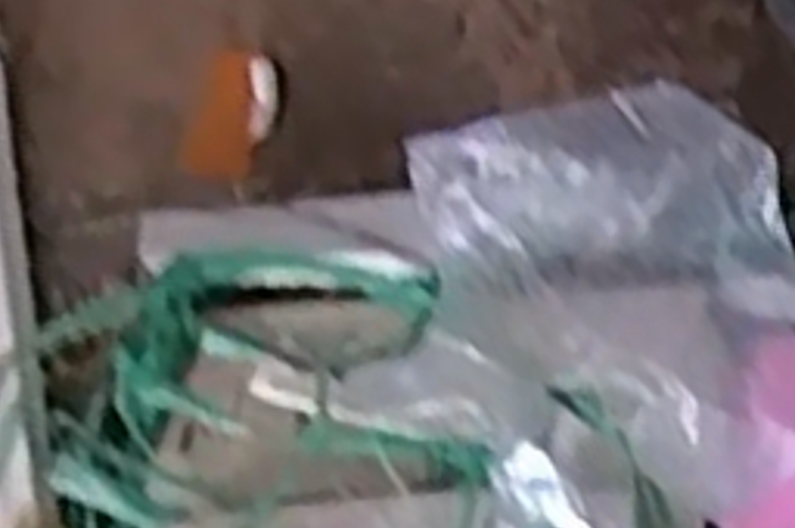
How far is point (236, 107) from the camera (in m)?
0.711
